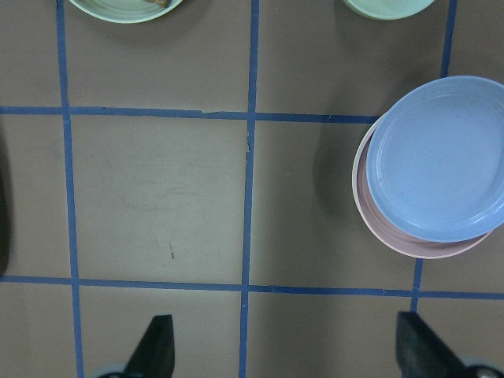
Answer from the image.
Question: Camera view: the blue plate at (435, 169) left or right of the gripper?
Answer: Right.

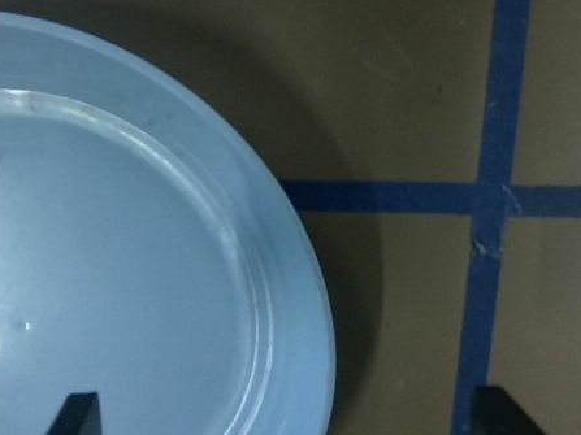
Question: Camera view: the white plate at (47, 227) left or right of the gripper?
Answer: Left.

